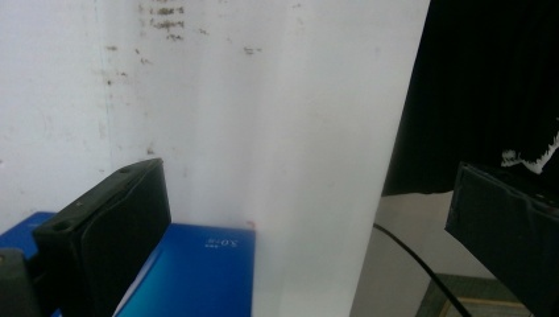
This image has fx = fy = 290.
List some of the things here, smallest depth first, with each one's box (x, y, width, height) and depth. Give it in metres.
blue box: [0, 213, 256, 104], 0.264 m
black cloth: [382, 0, 177, 195], 0.386 m

